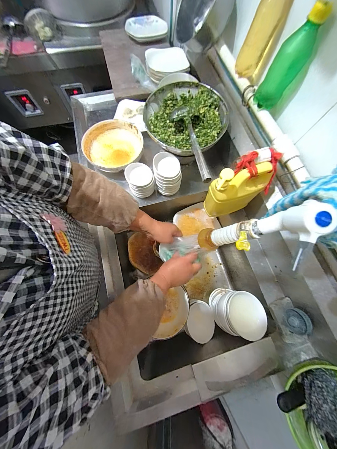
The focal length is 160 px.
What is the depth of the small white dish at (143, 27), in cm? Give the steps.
Edge pixels: (125, 31), (167, 26)
True size ≈ 22.7 cm
Apparent size = sqrt((167 - 125)^2 + (31 - 26)^2) = 42 px
Distance from the camera = focal length * true size / apparent size = 160 * 22.7 / 42 = 86.5 cm
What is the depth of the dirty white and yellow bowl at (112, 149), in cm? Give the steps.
Edge pixels: (81, 146), (143, 146)
True size ≈ 24.0 cm
Apparent size = 143 - 81 = 62 px
Distance from the camera = focal length * true size / apparent size = 160 * 24.0 / 62 = 61.9 cm
